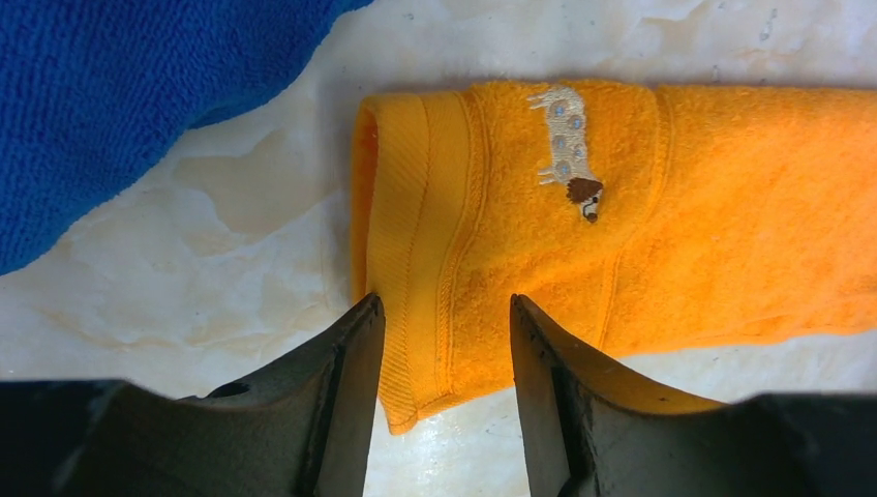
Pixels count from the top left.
How far are the tips of the gripper jaws from the blue towel @ (126, 72), in inches? Leave out the unit.

4.1

Relative to the gripper, how far over to the left or right is the half-rolled orange terry towel @ (720, 256), in inches?

right: 4.8

How far should the end effector advance along its axis to be level with the half-rolled orange terry towel @ (720, 256), in inches? Leave out the unit.

1.7

